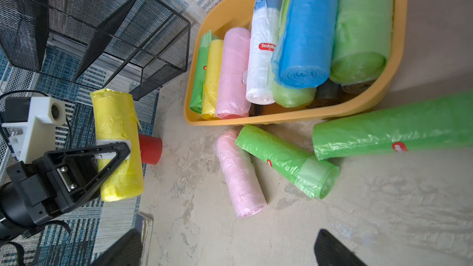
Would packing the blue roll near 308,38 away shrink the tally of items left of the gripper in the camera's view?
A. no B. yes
A
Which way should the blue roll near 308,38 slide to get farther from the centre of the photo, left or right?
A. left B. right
B
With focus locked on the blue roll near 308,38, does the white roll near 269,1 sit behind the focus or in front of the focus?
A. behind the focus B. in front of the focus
A
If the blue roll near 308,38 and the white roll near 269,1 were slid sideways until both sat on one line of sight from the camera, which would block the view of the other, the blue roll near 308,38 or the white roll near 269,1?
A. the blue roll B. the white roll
A
